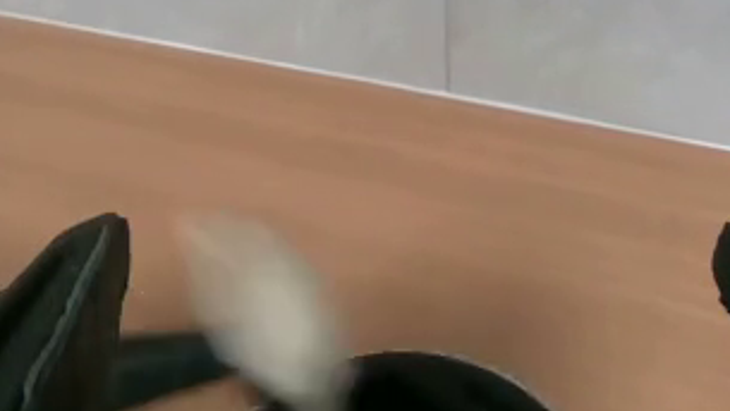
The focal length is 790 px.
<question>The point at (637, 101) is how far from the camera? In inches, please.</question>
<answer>28.4 inches.</answer>
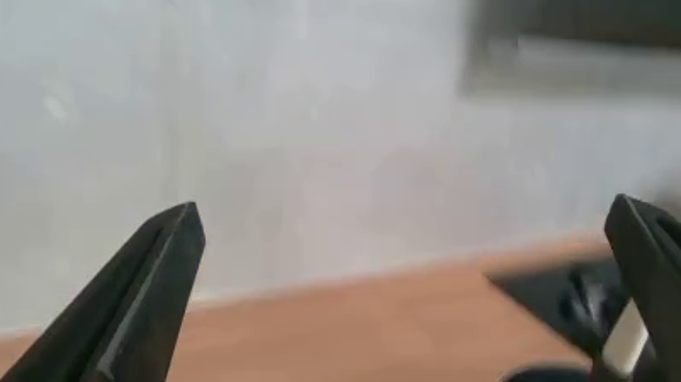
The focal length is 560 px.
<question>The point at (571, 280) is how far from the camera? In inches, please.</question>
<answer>37.7 inches.</answer>
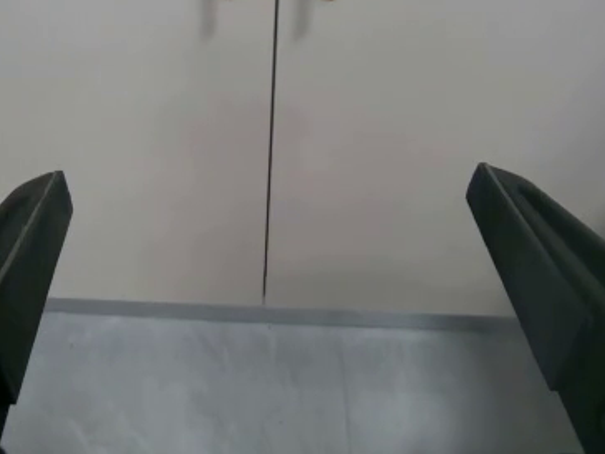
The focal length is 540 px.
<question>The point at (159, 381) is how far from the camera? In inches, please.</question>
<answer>33.0 inches.</answer>
